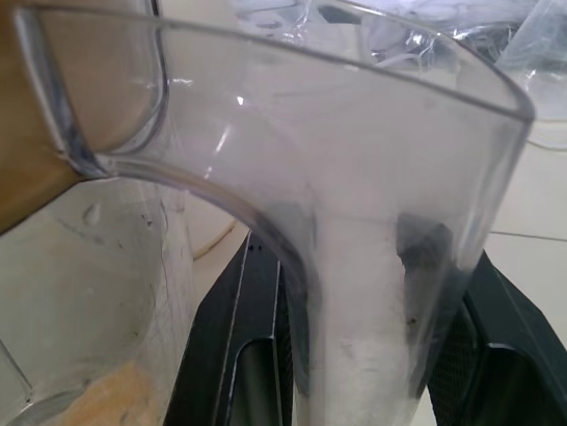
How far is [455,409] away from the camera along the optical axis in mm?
67

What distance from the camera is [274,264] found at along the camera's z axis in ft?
0.239

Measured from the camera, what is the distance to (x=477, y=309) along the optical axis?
66 millimetres

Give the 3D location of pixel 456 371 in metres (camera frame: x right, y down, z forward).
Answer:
(0.028, 0.025, 0.067)

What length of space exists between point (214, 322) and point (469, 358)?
39mm

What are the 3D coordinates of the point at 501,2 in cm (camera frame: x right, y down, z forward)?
(24.4, -23.6, 45.2)

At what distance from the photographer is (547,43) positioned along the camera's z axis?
393mm

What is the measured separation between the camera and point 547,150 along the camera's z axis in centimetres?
33.3

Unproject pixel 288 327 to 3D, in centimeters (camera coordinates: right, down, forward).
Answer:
(0.1, 1.9, 6.8)

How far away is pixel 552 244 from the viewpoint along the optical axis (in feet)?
0.823

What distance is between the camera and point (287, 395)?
0.070 meters

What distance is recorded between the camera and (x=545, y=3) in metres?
0.366

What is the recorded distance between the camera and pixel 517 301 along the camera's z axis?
0.226 ft

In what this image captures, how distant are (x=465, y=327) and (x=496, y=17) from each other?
0.480 meters
